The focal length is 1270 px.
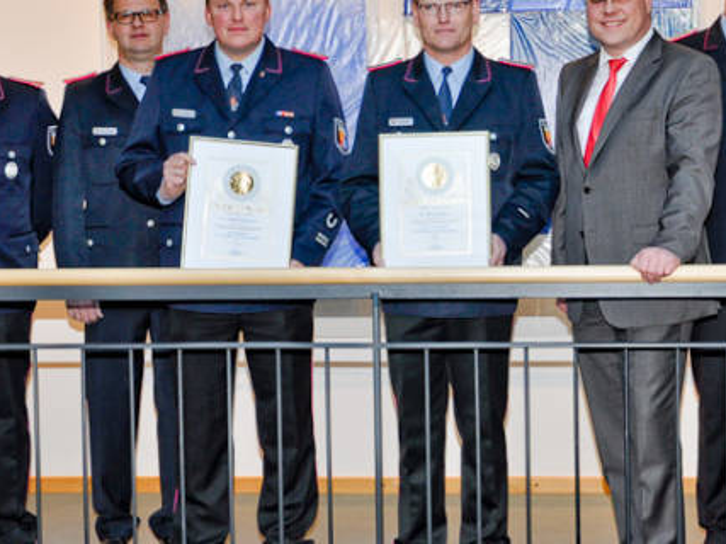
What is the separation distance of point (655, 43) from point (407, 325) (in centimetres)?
105

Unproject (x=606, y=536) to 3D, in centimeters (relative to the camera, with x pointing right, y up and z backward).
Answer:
(88, -95, -455)

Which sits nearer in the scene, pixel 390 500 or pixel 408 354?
pixel 408 354

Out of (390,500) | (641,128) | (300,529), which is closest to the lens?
(641,128)

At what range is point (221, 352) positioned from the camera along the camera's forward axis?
3.84 meters

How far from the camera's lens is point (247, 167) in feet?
11.4

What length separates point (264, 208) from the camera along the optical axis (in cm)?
348

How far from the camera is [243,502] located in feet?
17.1

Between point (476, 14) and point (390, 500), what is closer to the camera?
point (476, 14)

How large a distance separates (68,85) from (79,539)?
164 cm

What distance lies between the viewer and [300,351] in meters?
3.82

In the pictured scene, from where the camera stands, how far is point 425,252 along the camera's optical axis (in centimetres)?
333

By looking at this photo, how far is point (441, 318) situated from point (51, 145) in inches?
61.9

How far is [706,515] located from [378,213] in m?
1.48

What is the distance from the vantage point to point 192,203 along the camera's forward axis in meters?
3.42

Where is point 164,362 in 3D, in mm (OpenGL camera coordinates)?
(-657, -301, -4213)

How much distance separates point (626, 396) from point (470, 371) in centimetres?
89

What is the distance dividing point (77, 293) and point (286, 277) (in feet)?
1.65

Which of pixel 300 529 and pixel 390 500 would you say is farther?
pixel 390 500

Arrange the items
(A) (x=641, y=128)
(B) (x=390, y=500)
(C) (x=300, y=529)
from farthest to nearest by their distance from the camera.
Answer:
(B) (x=390, y=500) > (C) (x=300, y=529) > (A) (x=641, y=128)

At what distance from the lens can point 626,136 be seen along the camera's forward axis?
3.30 m

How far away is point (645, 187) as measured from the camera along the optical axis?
3.29 metres

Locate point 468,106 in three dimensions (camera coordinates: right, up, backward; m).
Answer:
(0.31, 0.49, -3.75)
